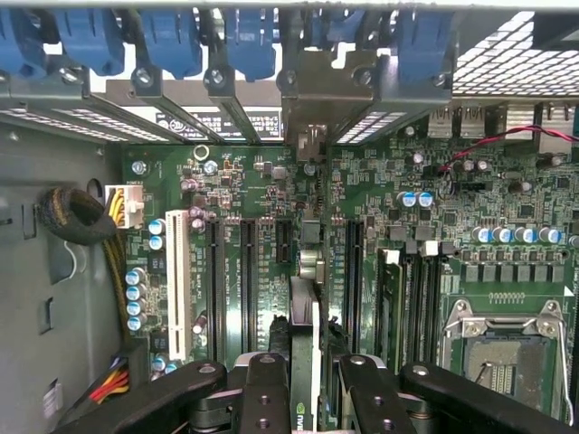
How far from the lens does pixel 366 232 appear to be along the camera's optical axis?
0.693 feet

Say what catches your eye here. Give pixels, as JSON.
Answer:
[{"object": "gpu", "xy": [304, 317]}]

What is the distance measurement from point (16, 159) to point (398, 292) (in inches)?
7.45

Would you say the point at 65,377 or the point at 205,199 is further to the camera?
the point at 205,199

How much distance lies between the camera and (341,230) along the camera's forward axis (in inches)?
8.29

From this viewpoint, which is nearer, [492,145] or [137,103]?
[137,103]

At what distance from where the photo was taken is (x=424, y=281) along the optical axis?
0.690ft

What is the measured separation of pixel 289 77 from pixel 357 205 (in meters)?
0.123

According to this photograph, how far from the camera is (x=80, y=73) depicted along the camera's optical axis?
0.097 meters

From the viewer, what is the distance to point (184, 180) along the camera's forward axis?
0.675 ft

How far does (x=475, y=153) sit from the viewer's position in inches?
8.06

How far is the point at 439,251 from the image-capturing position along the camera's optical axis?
196mm

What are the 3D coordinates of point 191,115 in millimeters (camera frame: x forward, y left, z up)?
(130, 36, 39)

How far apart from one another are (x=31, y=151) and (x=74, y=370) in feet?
0.352

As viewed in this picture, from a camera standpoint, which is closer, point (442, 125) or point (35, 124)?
point (35, 124)

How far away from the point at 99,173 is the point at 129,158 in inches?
0.73

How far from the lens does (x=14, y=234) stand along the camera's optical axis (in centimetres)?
13.7

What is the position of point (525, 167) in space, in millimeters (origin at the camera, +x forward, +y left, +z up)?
(209, -140, 32)
